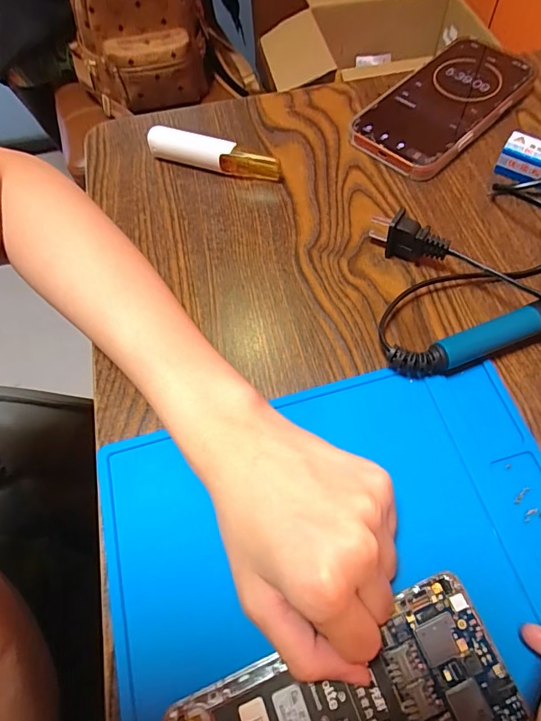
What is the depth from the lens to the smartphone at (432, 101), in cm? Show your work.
Edge pixels: (382, 163), (510, 53)
Actual size across the view ≈ 13.7 cm
Apparent size = √((510 - 382)² + (163 - 53)²) = 169 px
Focal length ≈ 420 px
Distance = focal length · actual size / apparent size = 420 · 13.7 / 169 = 34.0 cm
